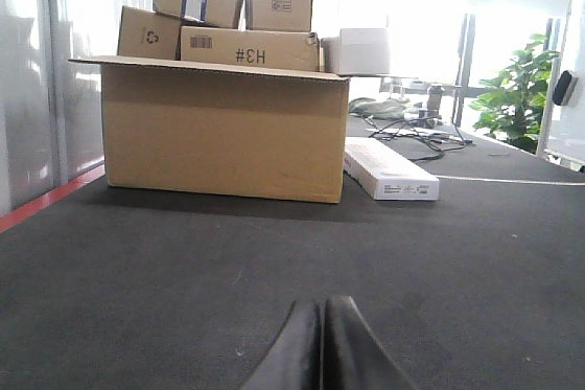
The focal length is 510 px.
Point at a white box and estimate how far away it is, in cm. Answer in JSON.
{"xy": [360, 49], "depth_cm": 85.9}
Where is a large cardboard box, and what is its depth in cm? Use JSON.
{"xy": [189, 127], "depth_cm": 94.4}
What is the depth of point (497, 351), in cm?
50.5
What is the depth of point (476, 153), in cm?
177.1
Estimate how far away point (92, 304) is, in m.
0.541
